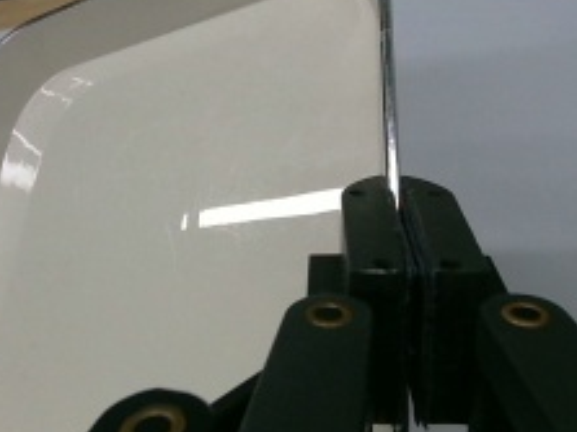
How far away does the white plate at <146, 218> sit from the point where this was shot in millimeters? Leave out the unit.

202

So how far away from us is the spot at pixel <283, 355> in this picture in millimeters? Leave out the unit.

64

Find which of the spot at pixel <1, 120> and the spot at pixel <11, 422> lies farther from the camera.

spot at pixel <1, 120>

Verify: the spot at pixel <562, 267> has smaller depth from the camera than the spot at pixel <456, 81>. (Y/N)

Y

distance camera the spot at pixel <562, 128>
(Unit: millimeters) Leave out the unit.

231

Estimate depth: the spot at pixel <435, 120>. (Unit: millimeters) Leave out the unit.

260

